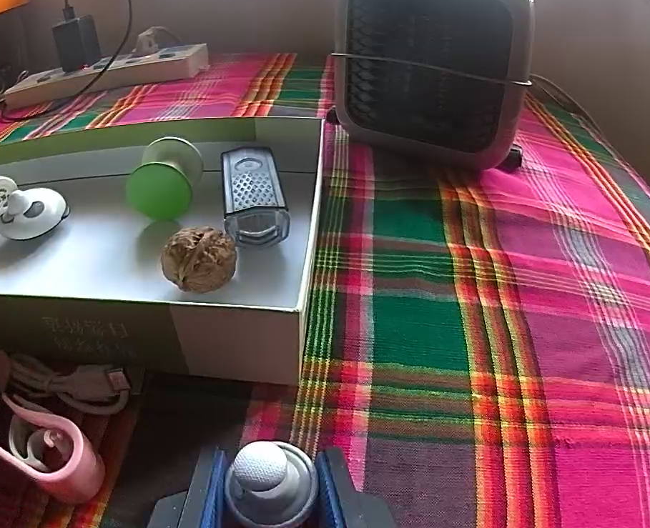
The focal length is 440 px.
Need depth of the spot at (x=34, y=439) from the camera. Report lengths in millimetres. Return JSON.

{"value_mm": 102}

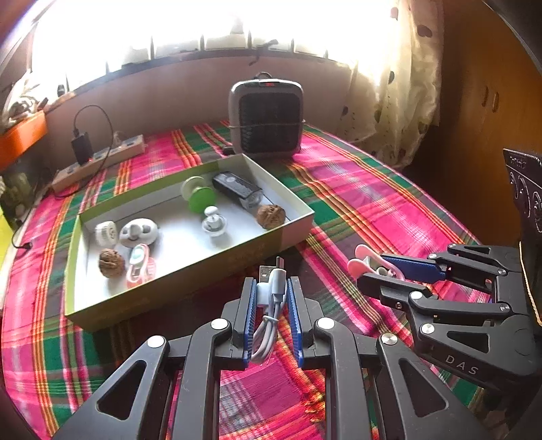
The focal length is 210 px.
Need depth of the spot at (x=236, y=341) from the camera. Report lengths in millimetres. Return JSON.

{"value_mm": 71}

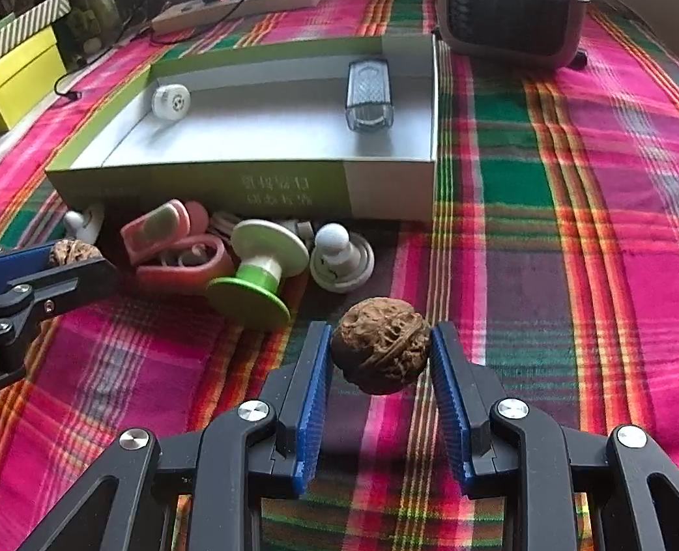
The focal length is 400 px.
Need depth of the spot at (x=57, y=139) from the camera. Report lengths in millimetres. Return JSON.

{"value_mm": 313}

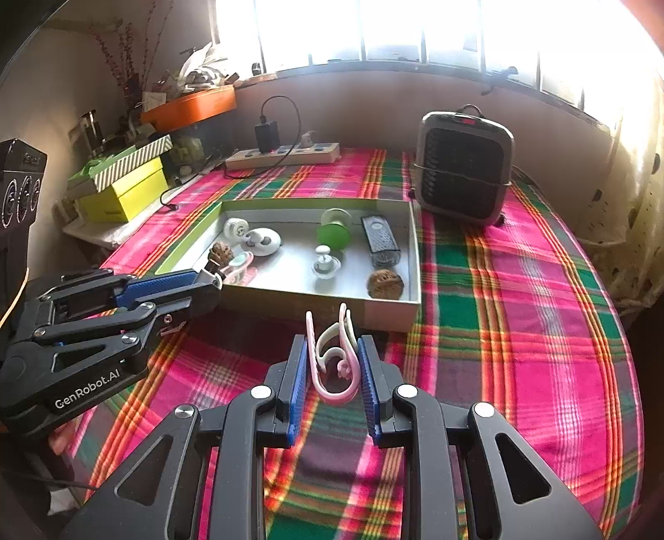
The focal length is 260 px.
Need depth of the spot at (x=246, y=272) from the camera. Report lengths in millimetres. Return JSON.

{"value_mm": 243}

